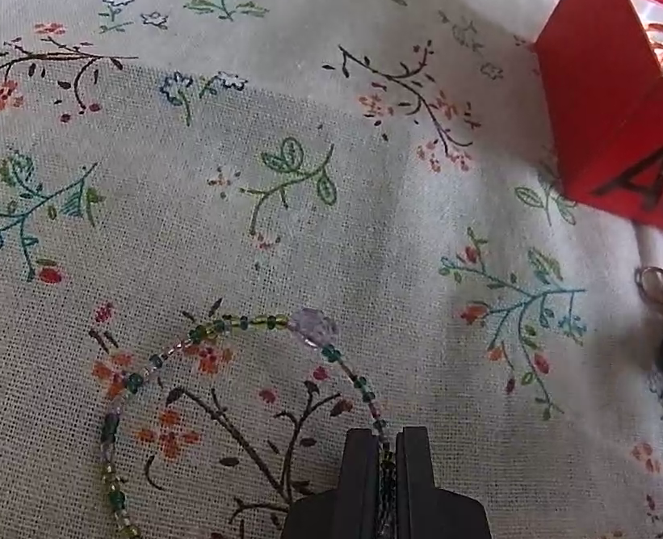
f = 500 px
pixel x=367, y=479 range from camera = 9.5 centimetres
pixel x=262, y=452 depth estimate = 11.7 centimetres
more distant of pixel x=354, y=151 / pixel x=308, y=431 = pixel x=354, y=151
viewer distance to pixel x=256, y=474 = 11.4 centimetres
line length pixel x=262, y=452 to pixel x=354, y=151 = 8.7 centimetres
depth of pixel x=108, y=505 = 9.9 centimetres
